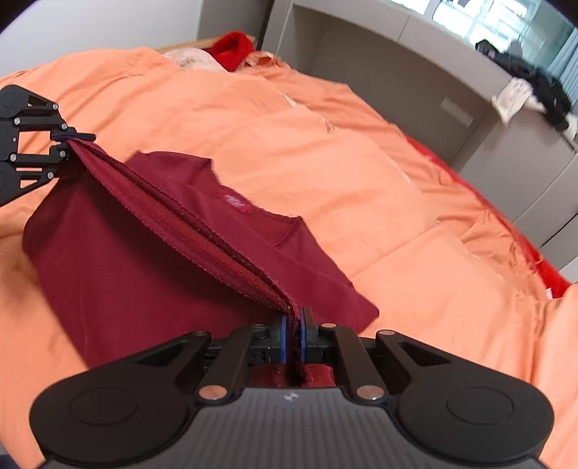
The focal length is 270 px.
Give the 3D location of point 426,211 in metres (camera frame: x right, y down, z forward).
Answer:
(0.269, -0.082, 0.488)

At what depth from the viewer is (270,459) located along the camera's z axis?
0.04 m

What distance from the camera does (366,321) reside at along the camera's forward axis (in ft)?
0.97

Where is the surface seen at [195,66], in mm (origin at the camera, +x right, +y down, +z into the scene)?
(-314, -599, 669)

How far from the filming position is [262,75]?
0.86 metres

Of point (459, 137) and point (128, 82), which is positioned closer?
point (128, 82)

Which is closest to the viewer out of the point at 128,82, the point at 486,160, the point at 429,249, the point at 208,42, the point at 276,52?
the point at 429,249

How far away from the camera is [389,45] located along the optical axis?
54.99 inches

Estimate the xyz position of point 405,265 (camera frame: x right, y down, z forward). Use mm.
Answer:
(168, 21, 377)

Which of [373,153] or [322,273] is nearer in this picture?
[322,273]

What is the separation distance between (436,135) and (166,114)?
1894 mm

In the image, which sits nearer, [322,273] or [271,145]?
[322,273]

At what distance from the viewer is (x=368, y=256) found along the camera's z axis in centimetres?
37.5

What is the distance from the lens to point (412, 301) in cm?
34.0

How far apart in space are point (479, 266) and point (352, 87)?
1870mm

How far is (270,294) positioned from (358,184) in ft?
1.17

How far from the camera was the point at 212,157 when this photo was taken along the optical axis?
409 millimetres

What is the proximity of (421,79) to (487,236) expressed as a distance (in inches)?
55.02

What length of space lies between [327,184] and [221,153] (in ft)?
0.60

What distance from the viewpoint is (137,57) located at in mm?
583

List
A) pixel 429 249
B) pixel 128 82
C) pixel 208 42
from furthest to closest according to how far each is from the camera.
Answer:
pixel 208 42, pixel 128 82, pixel 429 249

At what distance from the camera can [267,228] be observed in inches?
13.73

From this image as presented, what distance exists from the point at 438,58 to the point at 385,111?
82.1cm
